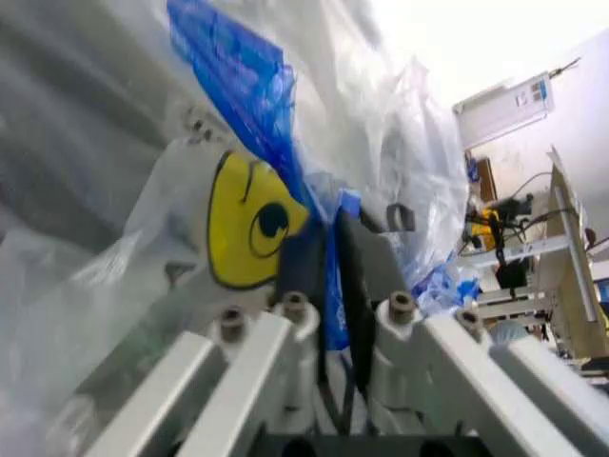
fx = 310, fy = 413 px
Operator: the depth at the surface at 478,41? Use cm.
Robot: 47.9 centimetres.
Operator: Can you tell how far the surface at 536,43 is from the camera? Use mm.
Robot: 488 millimetres.
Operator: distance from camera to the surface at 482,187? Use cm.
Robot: 368.1 centimetres.
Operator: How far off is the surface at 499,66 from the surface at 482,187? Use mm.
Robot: 3653 millimetres.
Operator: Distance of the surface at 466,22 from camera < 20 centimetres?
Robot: No.
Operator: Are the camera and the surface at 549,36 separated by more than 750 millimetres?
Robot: No.
